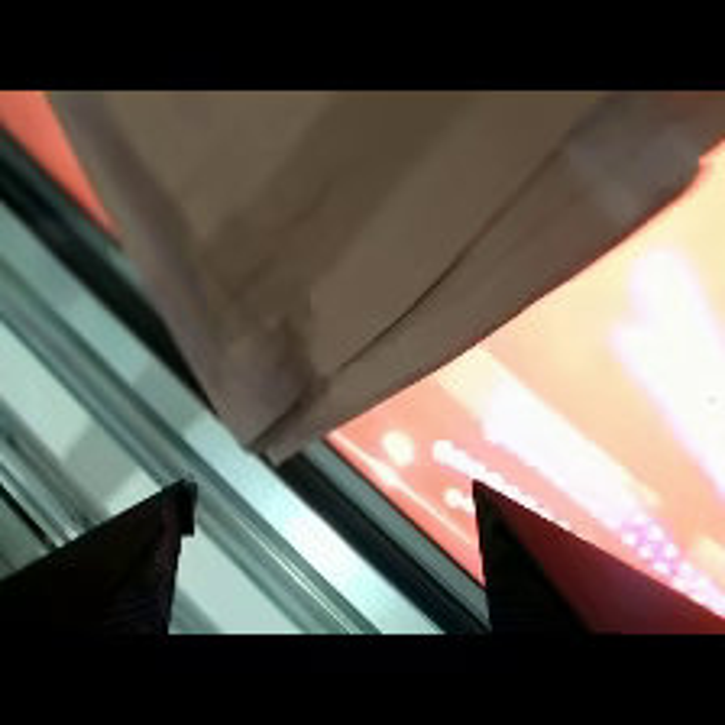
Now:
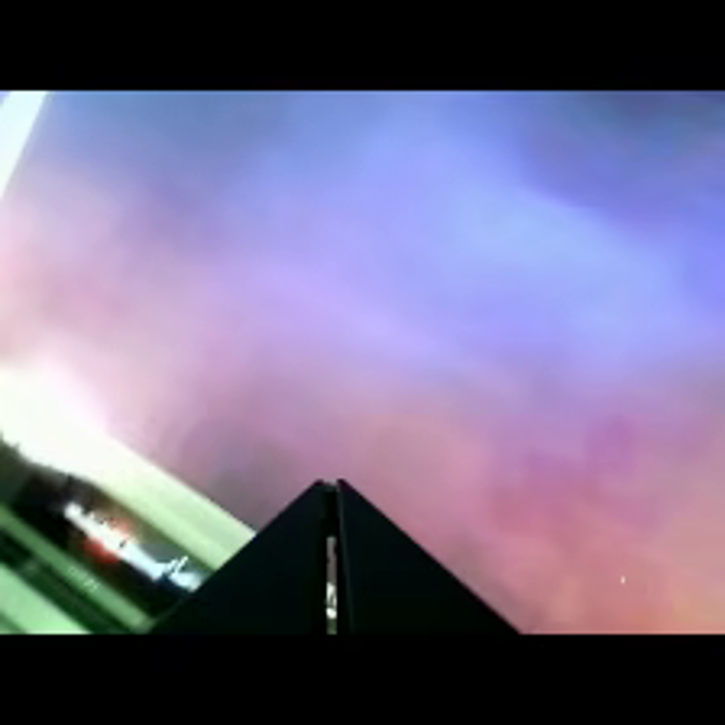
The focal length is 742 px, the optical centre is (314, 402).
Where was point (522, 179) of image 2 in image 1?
out of view
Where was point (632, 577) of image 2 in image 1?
out of view
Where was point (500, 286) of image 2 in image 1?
out of view
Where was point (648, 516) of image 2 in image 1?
out of view
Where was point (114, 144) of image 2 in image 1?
out of view
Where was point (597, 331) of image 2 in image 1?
out of view
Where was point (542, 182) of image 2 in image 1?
out of view
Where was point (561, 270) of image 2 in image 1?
out of view
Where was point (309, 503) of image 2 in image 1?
on the gripper
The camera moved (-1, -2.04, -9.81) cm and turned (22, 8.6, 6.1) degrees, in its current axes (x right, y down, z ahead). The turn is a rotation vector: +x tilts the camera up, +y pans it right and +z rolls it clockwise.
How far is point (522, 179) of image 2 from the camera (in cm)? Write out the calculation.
In image 1: out of view, so can't triangulate
Depth by eye ≈ 39.0 cm
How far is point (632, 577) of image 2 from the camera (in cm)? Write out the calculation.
In image 1: out of view, so can't triangulate
Depth by eye ≈ 36.8 cm
